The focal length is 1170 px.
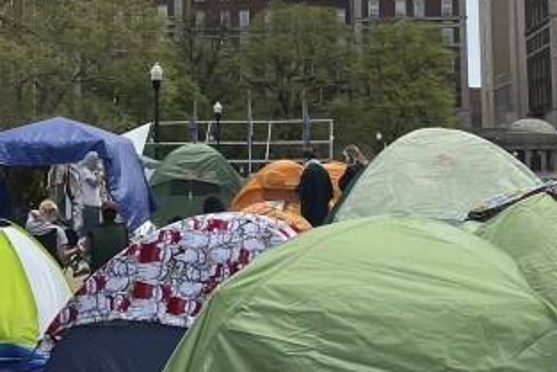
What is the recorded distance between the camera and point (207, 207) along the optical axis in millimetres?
17894

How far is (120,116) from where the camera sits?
172 ft

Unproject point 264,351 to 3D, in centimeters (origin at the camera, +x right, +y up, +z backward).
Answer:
(-8, -93, -675)

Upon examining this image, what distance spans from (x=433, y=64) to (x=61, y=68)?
33.7 metres

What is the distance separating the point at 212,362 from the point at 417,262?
1386 millimetres

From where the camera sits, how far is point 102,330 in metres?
9.15

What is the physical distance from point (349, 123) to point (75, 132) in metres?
54.9

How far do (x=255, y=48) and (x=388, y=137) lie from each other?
1084cm

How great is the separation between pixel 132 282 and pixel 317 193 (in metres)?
10.9

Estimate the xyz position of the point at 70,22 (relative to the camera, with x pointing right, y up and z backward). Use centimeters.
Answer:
(-924, 724, -5118)

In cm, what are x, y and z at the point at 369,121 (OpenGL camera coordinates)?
(583, 415, -7593)

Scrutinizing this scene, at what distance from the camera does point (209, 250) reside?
928 centimetres

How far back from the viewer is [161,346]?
9.10 m

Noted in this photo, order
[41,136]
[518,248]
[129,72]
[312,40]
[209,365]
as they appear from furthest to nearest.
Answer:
[312,40] > [129,72] > [41,136] > [518,248] > [209,365]

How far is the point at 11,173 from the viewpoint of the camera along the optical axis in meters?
24.1

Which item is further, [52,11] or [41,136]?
[52,11]

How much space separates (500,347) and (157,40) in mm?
46977

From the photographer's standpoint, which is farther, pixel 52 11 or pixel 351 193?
pixel 52 11

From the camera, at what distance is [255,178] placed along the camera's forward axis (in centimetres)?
2587

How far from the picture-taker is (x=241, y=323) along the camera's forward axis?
6.82m

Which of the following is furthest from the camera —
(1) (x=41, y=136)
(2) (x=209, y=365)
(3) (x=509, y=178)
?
(1) (x=41, y=136)

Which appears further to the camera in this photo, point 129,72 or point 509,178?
point 129,72

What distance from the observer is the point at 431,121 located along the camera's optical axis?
7719cm
